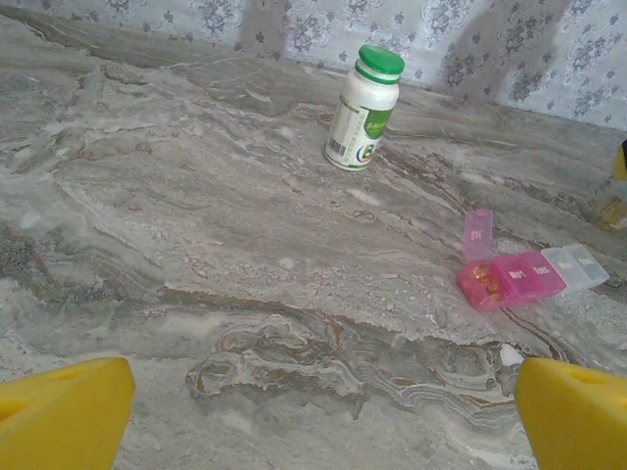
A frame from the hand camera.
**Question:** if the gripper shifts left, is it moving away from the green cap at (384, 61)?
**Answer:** Yes.

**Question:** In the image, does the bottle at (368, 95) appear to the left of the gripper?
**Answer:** No.

